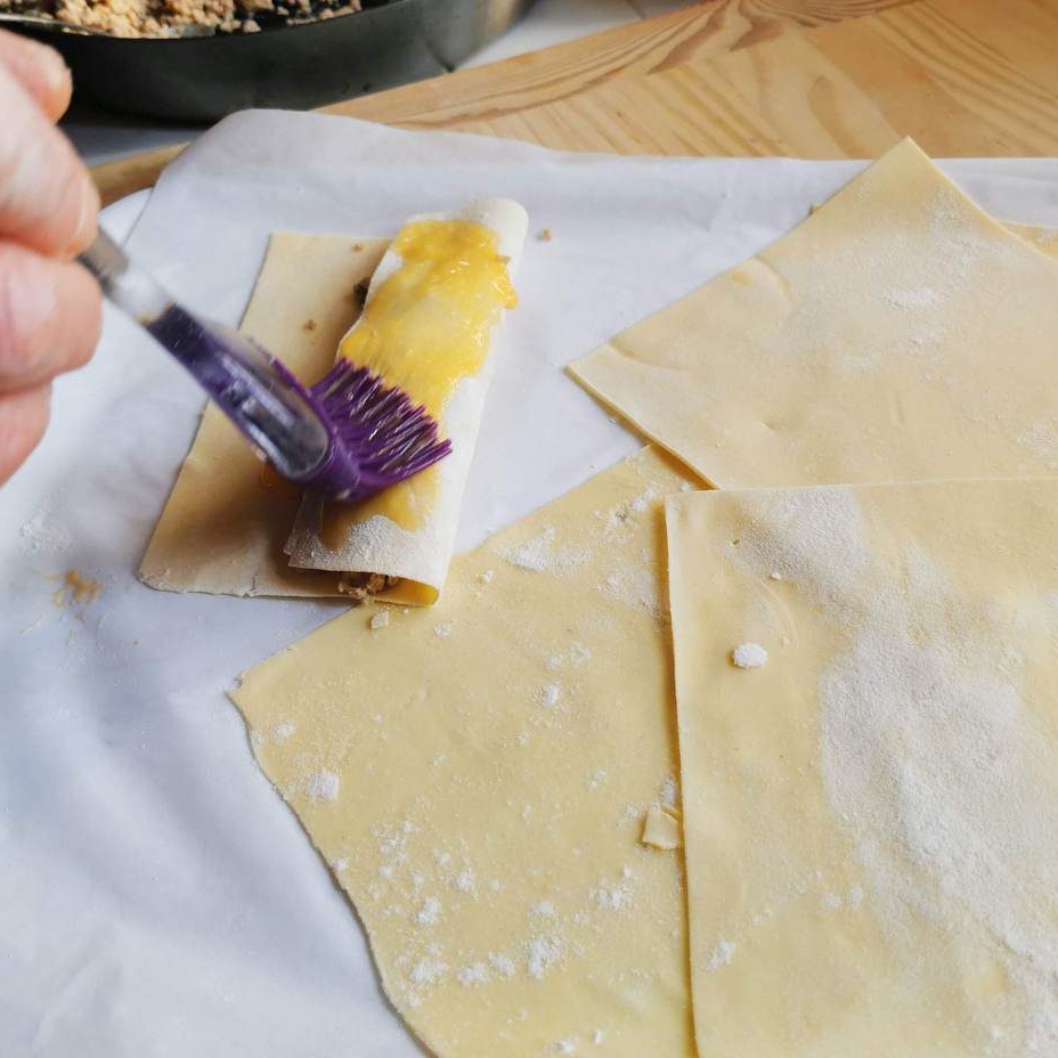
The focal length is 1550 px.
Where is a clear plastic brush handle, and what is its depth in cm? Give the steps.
Pixel: (219, 366)
Edges: (90, 245), (323, 458)
Size in the image = √((323 − 90)² + (458 − 245)²) = 316 px
Actual size ≈ 6.6 cm
Distance = focal length × actual size / size in the image = 1550 × 6.6 / 316 = 32.4 cm
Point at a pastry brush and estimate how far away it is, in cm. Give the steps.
Pixel: (274, 401)
Edges: (80, 259), (411, 475)
Size in the image = √((411 − 80)² + (475 − 259)²) = 395 px
Actual size ≈ 8.5 cm
Distance = focal length × actual size / size in the image = 1550 × 8.5 / 395 = 33.4 cm
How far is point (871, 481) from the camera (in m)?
0.368
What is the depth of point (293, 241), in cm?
43.4
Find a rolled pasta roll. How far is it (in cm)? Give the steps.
Pixel: (440, 376)
Edges: (367, 595), (473, 204)
Size in the image = √((473 − 367)² + (595 − 204)²) = 405 px
Actual size ≈ 10.0 cm
Distance = focal length × actual size / size in the image = 1550 × 10.0 / 405 = 38.3 cm
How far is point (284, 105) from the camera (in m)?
0.475
